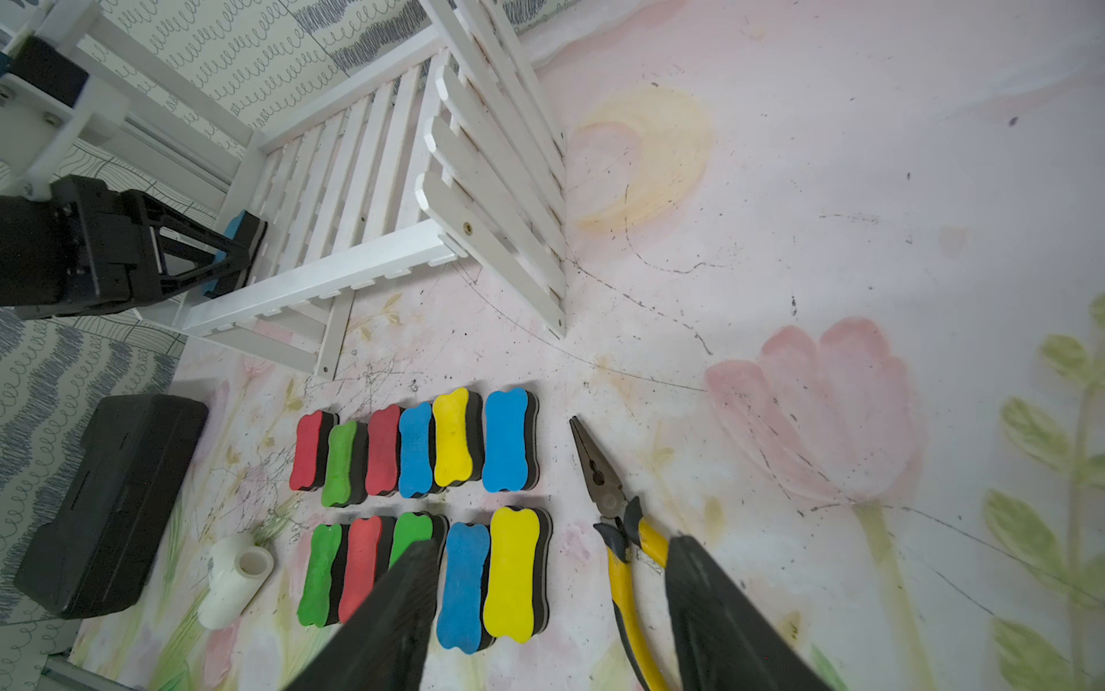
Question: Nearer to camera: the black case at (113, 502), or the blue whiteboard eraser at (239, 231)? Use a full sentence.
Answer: From the camera's viewpoint, the closer of the black case at (113, 502) and the blue whiteboard eraser at (239, 231) is the blue whiteboard eraser.

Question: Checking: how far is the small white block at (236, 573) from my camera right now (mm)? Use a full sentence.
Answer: In camera coordinates, the small white block at (236, 573) has a depth of 351 mm.

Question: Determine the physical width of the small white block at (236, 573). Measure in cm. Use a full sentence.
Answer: The span of the small white block at (236, 573) from edge to edge is 4.8 cm.

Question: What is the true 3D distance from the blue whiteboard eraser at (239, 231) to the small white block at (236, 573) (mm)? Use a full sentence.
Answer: The vector from the blue whiteboard eraser at (239, 231) to the small white block at (236, 573) has a length of 285 mm.

